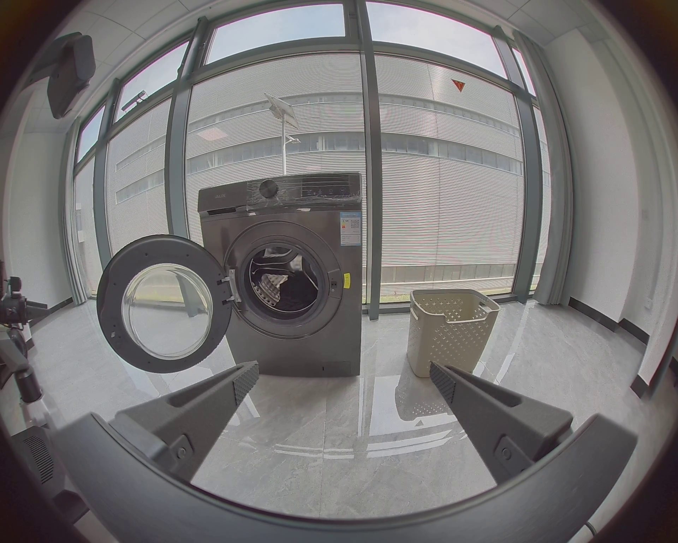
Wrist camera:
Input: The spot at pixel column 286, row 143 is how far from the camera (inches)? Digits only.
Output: 41.7
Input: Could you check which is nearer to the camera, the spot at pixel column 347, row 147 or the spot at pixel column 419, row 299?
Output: spot at pixel column 419, row 299
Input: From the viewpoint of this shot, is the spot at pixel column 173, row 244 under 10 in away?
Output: no
